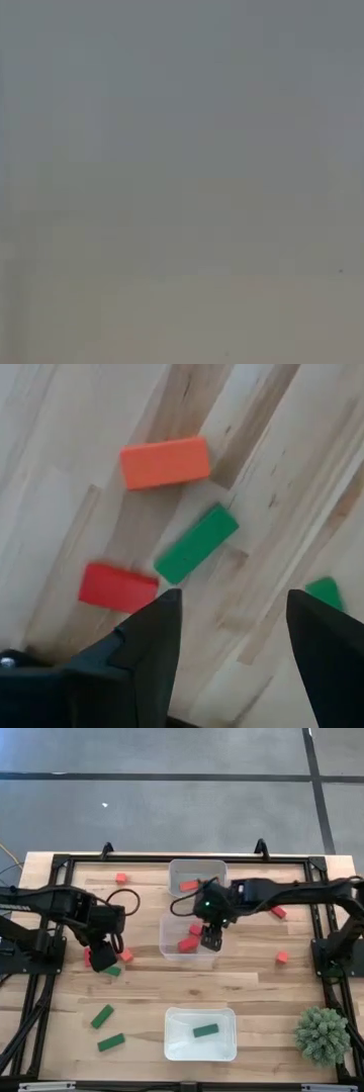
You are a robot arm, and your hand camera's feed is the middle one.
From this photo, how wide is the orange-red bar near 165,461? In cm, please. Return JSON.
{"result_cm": 3.0}
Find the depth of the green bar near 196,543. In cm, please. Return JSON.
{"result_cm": 26.8}
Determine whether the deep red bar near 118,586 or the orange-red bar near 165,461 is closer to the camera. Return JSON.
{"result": "orange-red bar"}
